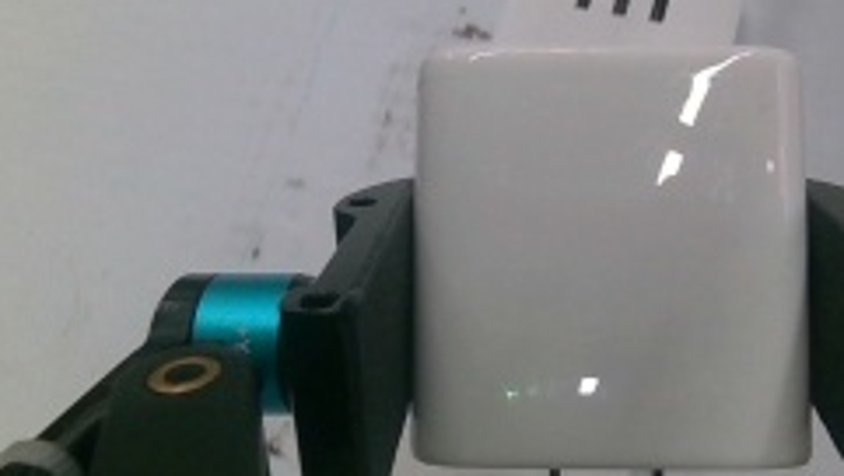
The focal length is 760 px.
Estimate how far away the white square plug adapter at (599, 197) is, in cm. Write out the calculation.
Physical size ≈ 4.8 cm
Endpoints: (418, 197), (803, 197)
Size in pixels = 803 - 418 = 385 px
Distance from the camera = focal length * physical size / size in pixels = 760 * 4.8 / 385 = 9.5 cm
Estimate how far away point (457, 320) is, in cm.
9.4
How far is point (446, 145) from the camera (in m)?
0.10
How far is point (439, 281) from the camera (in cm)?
9.4
